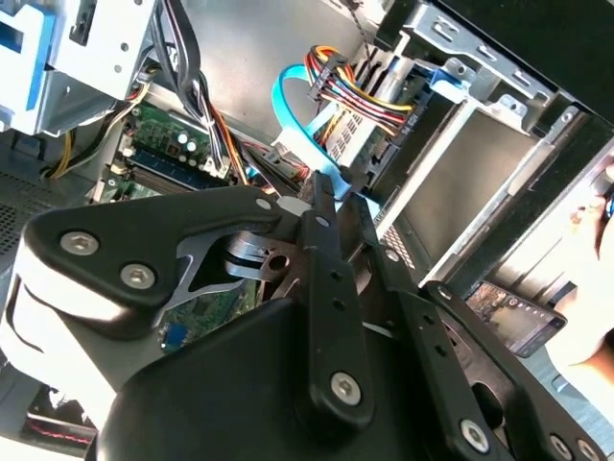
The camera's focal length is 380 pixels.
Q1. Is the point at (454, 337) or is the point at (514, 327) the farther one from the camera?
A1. The point at (514, 327)

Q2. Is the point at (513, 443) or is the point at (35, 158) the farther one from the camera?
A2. The point at (35, 158)

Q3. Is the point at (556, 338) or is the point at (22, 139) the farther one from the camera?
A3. The point at (556, 338)

